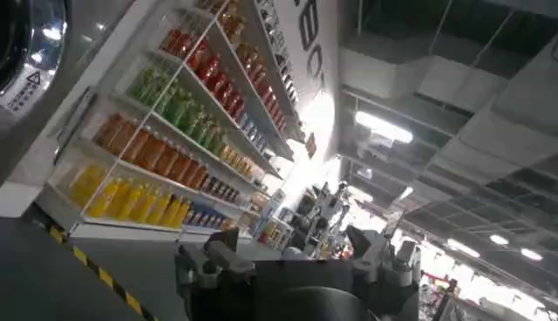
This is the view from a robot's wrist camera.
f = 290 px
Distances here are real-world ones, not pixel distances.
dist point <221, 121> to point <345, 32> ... 3.4 meters
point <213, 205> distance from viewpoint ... 2.9 meters
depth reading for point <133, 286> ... 1.3 meters
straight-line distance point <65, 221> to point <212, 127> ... 1.1 meters
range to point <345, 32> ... 4.8 meters
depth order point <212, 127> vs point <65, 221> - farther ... Point <212, 127>
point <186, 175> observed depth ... 2.1 meters
